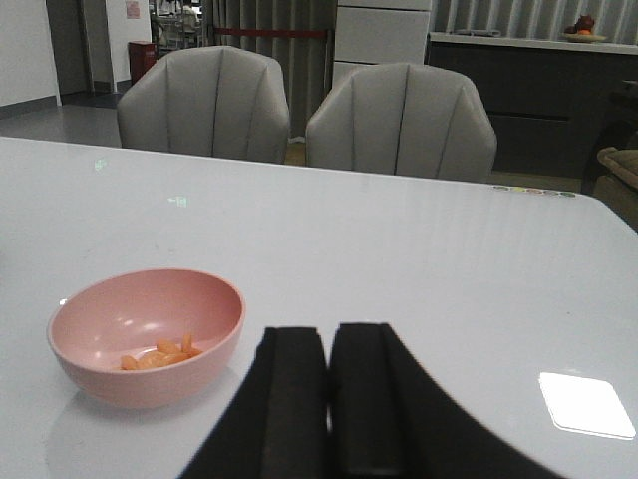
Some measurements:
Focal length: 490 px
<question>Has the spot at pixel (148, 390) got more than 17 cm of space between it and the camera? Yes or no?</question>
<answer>Yes.</answer>
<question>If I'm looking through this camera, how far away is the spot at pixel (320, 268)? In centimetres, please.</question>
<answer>55.6 cm.</answer>
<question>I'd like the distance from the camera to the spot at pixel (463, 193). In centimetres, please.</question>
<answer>82.3 cm.</answer>
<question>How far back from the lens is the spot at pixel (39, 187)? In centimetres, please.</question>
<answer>74.9 cm.</answer>
